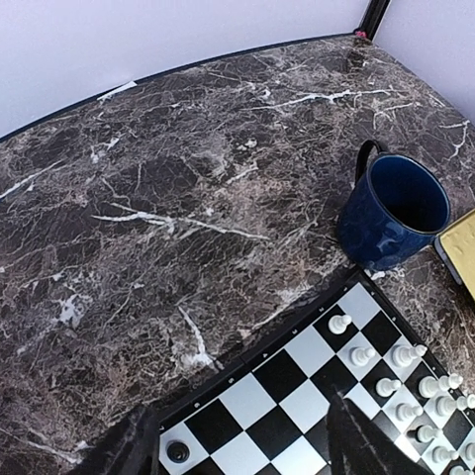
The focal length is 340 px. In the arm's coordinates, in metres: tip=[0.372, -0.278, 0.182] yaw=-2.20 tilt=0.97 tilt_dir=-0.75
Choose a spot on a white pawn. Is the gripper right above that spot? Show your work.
White pawn: at (337, 324)
Going straight down, the gripper lands at: (208, 421)
Error right in the image ≈ 0.105 m
Error up in the image ≈ 0.075 m
Image right, in the arm's axes = (cos(yaw), sin(yaw)) = (cos(-2.20), sin(-2.20)) = (-0.589, -0.808)
Image up, in the arm's axes = (-sin(yaw), cos(yaw)) = (0.808, -0.589)
Move = error right · image right + error up · image up = 0.105 · (-0.589, -0.808) + 0.075 · (0.808, -0.589) = (-0.001, -0.129) m
Goal = tip + move = (0.372, -0.278) + (-0.001, -0.129) = (0.371, -0.407) m
Length of the move = √((-0.001)² + (-0.129)²) = 0.129 m
Lined up (within 0.02 m)? 0.129 ≥ 0.02, so no
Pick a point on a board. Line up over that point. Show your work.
Board: at (254, 421)
Going straight down, the gripper lands at: (208, 421)
Error right in the image ≈ 0.034 m
Error up in the image ≈ 0.000 m
Image right, in the arm's axes = (cos(yaw), sin(yaw)) = (cos(-2.20), sin(-2.20)) = (-0.589, -0.808)
Image up, in the arm's axes = (-sin(yaw), cos(yaw)) = (0.808, -0.589)
Move = error right · image right + error up · image up = 0.034 · (-0.589, -0.808) + 0.000 · (0.808, -0.589) = (-0.020, -0.027) m
Goal = tip + move = (0.372, -0.278) + (-0.020, -0.027) = (0.352, -0.305) m
Length of the move = √((-0.020)² + (-0.027)²) = 0.034 m
Lined up before the move (within 0.02 m)? 0.034 ≥ 0.02, so no
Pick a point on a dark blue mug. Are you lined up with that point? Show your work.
Dark blue mug: at (397, 180)
Going straight down, the gripper lands at: (208, 421)
Error right in the image ≈ 0.179 m
Error up in the image ≈ 0.207 m
Image right, in the arm's axes = (cos(yaw), sin(yaw)) = (cos(-2.20), sin(-2.20)) = (-0.589, -0.808)
Image up, in the arm's axes = (-sin(yaw), cos(yaw)) = (0.808, -0.589)
Move = error right · image right + error up · image up = 0.179 · (-0.589, -0.808) + 0.207 · (0.808, -0.589) = (0.062, -0.267) m
Goal = tip + move = (0.372, -0.278) + (0.062, -0.267) = (0.434, -0.545) m
Length of the move = √(0.062² + (-0.267)²) = 0.274 m
Lined up (within 0.02 m)? 0.274 ≥ 0.02, so no
